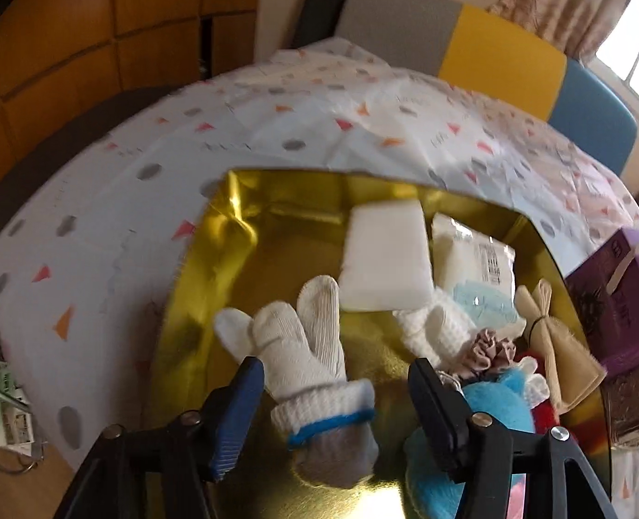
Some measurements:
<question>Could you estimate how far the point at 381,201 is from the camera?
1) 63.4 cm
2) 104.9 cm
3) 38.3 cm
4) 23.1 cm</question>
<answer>4) 23.1 cm</answer>
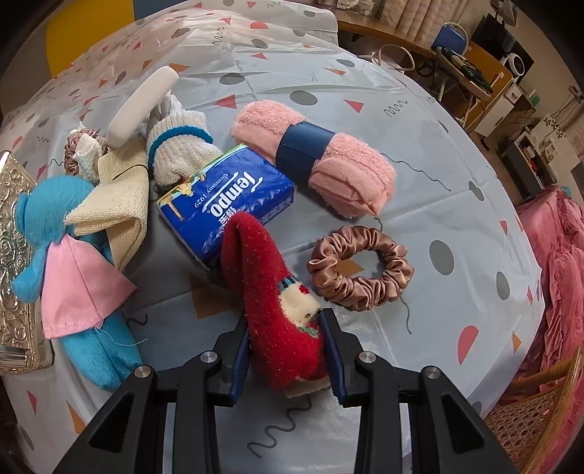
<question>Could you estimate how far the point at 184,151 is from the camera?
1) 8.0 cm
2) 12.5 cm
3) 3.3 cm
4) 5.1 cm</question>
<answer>2) 12.5 cm</answer>
